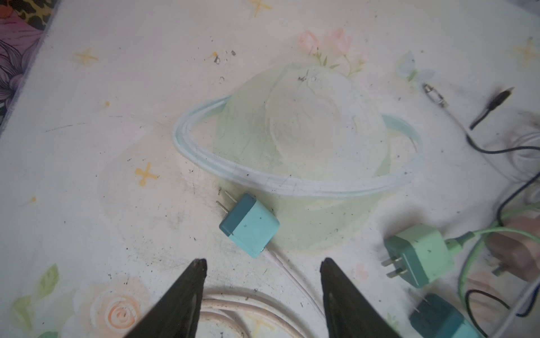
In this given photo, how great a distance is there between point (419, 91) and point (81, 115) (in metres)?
0.376

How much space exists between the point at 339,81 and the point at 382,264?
0.193 metres

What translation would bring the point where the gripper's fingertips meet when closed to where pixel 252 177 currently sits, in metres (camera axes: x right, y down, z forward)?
(-0.011, -0.036, 0.111)

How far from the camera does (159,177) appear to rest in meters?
0.201

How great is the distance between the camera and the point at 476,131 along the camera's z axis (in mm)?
221

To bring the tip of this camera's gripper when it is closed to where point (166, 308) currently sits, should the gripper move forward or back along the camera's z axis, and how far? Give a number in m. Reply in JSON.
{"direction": "back", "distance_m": 0.028}

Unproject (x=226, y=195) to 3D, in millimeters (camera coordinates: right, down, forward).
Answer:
(-40, 33, 203)

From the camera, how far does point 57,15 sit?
0.678 ft

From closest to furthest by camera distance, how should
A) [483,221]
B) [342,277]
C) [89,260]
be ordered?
[342,277], [89,260], [483,221]

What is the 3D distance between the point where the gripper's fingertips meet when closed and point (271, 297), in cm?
13.1

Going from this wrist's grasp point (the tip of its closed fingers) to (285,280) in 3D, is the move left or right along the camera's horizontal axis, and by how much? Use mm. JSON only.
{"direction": "right", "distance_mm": 23}

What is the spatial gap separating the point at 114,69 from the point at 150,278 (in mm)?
210

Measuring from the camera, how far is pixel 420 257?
18.1 cm

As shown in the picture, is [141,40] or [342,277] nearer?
[342,277]

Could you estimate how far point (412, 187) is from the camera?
0.213 metres

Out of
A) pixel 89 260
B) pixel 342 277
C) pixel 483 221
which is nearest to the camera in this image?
pixel 342 277

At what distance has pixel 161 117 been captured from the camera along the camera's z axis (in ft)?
0.671

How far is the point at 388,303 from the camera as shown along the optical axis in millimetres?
204

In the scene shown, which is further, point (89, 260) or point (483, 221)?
point (483, 221)

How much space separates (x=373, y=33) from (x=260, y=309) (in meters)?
0.314

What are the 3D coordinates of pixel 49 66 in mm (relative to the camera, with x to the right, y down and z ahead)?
(-228, -96, 202)

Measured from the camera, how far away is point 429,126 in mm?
219

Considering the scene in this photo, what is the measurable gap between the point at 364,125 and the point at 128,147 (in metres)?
0.259

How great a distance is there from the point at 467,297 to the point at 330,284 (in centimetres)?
24.2

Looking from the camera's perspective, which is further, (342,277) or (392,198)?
(392,198)

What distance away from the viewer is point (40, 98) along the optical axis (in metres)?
0.200

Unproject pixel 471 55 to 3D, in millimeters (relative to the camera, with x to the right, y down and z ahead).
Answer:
(250, -119, 227)
